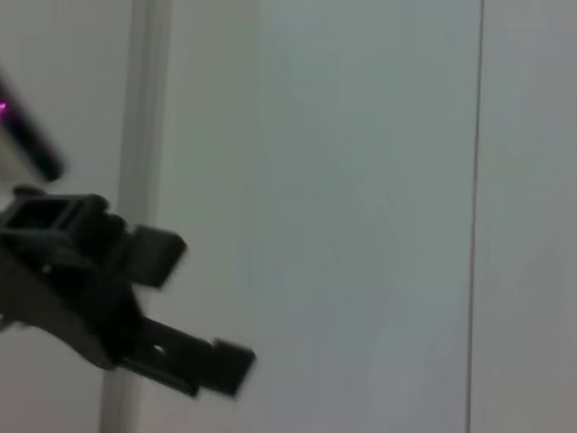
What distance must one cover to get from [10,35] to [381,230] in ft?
2.827

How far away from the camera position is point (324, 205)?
75.2 centimetres

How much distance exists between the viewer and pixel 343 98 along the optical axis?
728 mm

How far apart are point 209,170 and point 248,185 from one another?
0.127 metres

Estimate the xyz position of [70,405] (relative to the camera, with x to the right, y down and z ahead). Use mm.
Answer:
(-342, 297, 1372)

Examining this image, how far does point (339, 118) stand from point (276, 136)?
13.6 centimetres

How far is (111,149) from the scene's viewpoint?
4.459ft

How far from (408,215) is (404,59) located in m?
0.121

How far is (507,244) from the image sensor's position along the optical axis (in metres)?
0.518

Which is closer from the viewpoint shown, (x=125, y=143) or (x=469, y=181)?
(x=469, y=181)

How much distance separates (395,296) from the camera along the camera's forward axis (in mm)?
634

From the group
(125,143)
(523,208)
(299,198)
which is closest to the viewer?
(523,208)

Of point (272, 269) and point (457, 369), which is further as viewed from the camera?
point (272, 269)

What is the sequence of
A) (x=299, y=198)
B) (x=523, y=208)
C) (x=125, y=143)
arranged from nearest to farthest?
(x=523, y=208)
(x=299, y=198)
(x=125, y=143)

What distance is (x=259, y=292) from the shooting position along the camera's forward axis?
0.871 metres

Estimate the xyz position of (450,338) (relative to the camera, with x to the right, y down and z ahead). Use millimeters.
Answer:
(107, 81, 564)

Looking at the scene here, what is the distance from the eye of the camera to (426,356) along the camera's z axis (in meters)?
0.587

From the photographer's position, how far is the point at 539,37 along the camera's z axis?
1.654 feet

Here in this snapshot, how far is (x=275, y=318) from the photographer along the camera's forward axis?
2.735 ft

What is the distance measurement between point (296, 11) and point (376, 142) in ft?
0.703

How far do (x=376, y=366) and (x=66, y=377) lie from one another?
2.769 ft

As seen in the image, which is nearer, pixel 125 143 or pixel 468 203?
pixel 468 203

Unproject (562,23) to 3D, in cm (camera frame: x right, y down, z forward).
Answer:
(16.0, -11.3, 48.9)
